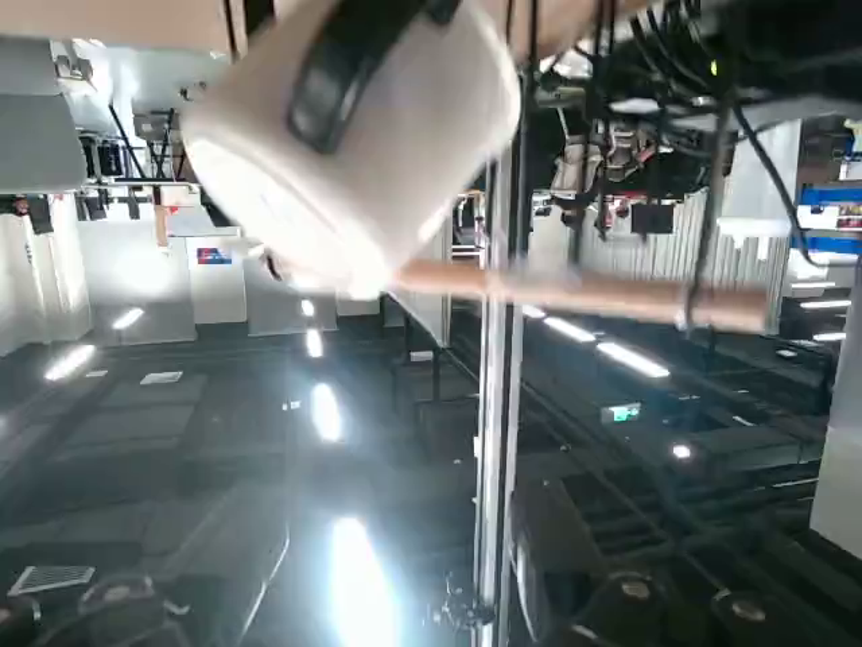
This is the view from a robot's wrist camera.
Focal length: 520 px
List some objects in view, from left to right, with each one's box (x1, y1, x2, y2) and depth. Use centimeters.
1. ceiling light: [44, 345, 96, 381], 617.2 cm
2. ceiling light: [112, 307, 144, 330], 646.2 cm
3. ceiling light: [306, 329, 323, 359], 713.4 cm
4. ceiling light: [311, 383, 342, 442], 543.0 cm
5. ceiling light: [544, 317, 595, 342], 668.4 cm
6. ceiling light: [597, 342, 669, 379], 579.5 cm
7. green exit sign: [601, 403, 641, 423], 462.0 cm
8. ceiling light: [671, 443, 692, 460], 453.1 cm

